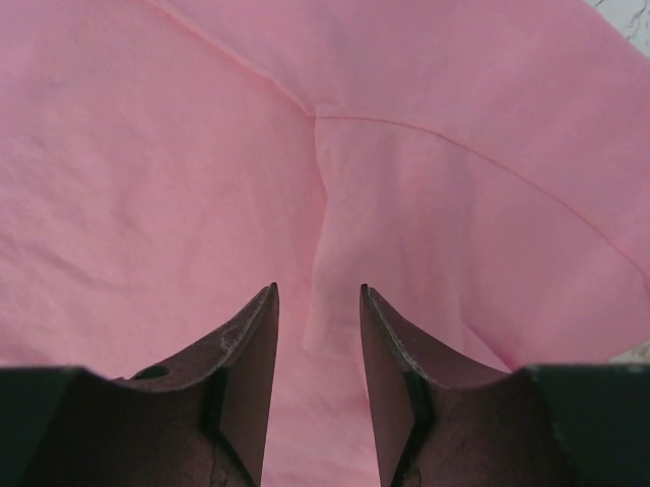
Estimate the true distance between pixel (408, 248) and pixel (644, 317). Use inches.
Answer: 5.3in
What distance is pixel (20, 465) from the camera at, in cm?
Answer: 3.0cm
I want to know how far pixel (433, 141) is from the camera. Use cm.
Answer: 19.9cm
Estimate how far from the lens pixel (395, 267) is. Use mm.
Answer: 203mm
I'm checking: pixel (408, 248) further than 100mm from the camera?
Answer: Yes
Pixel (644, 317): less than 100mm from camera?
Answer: No
